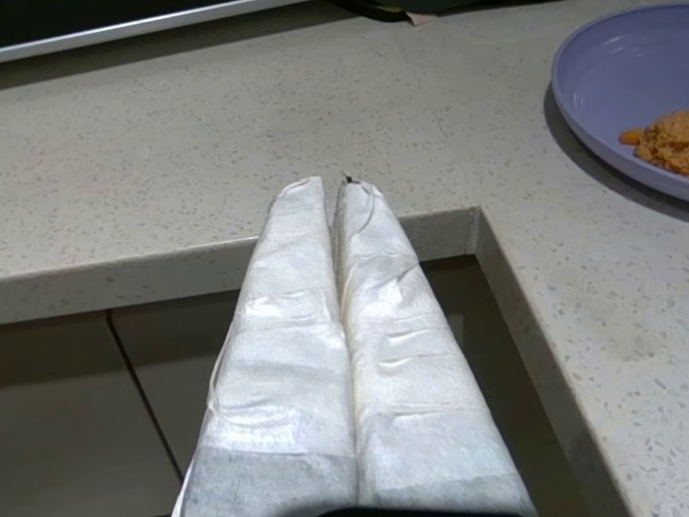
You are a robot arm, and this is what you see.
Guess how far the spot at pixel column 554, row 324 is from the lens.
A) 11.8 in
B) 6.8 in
A
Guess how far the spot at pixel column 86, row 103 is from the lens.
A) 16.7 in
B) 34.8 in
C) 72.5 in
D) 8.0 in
A
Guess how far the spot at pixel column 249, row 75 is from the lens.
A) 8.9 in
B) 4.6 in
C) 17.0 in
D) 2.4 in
C
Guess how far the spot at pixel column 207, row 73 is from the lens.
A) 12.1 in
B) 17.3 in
B
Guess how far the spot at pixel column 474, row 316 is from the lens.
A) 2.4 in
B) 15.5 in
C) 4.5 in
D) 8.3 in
B
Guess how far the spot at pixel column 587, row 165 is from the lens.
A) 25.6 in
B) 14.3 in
B
